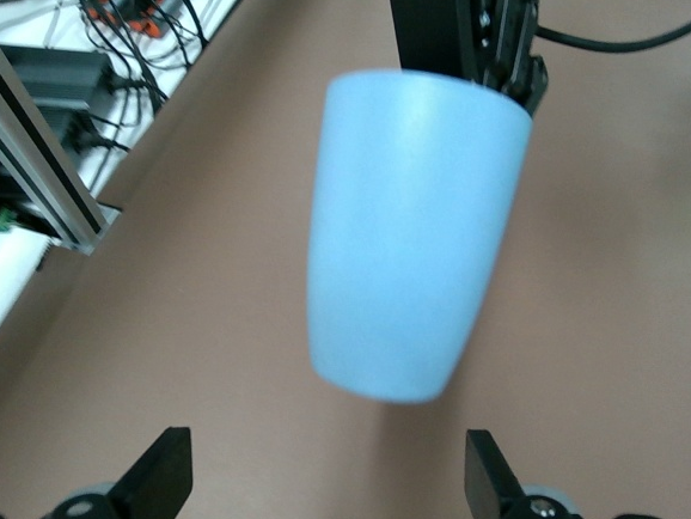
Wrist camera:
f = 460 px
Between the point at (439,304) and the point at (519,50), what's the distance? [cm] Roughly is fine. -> The distance of the point at (439,304) from the point at (519,50) is about 13 cm.
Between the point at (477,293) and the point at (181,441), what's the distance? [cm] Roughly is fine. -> The distance of the point at (477,293) from the point at (181,441) is about 11 cm.
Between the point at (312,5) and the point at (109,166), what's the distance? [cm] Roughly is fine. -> The distance of the point at (312,5) from the point at (109,166) is about 50 cm.
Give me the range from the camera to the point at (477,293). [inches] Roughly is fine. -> The depth of the point at (477,293) is 7 in.
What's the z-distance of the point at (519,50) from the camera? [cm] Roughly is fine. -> The camera sees the point at (519,50) at a depth of 22 cm.
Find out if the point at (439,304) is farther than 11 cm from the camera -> yes
